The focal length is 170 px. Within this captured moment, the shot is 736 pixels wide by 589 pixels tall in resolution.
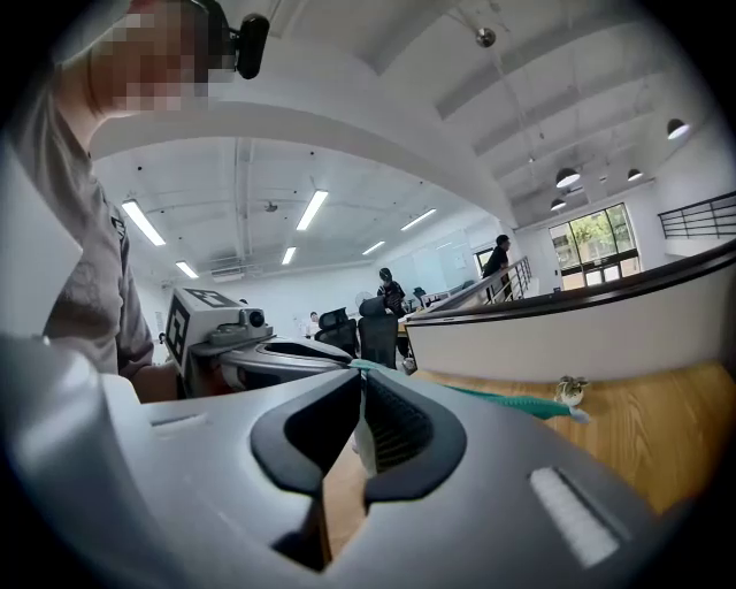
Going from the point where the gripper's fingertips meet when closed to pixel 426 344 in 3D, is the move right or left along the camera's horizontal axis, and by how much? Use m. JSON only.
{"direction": "right", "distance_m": 0.293}

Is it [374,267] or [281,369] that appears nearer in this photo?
[281,369]

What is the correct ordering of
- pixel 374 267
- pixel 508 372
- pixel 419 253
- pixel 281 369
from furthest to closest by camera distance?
pixel 374 267 → pixel 419 253 → pixel 508 372 → pixel 281 369

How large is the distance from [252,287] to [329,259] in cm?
304.5

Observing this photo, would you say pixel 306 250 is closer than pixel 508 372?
No

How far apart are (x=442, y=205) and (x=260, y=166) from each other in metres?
5.00

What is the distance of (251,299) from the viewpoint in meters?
5.24

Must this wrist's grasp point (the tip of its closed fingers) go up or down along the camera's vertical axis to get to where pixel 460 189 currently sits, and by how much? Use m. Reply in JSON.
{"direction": "up", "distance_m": 1.349}

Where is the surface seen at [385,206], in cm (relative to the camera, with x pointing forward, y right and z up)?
(501.6, 58.3, 253.7)

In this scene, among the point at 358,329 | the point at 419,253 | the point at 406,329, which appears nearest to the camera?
the point at 406,329

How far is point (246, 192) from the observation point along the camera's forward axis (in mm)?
2485

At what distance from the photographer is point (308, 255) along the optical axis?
647.2 centimetres

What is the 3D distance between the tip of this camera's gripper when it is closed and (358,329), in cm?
166.5

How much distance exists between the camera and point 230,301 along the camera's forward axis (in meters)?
0.17

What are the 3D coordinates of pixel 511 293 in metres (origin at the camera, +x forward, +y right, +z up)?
(2.426, 2.404, -0.071)

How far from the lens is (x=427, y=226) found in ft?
18.31

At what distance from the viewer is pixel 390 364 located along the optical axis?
1.34 m

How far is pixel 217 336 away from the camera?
0.12 metres

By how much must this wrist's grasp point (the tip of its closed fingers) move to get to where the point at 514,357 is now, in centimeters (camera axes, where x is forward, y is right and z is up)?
(37.0, 51.9, -18.1)

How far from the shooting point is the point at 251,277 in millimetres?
5361

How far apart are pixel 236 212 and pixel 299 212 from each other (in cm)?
159.9

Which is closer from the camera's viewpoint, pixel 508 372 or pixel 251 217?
pixel 508 372

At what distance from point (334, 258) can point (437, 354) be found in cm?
660.2

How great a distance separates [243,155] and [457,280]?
578.7 cm

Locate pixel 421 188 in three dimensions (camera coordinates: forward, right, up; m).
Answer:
(4.397, 1.540, 2.859)

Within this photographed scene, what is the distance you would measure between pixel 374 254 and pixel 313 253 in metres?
2.47

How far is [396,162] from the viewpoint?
4.072 feet
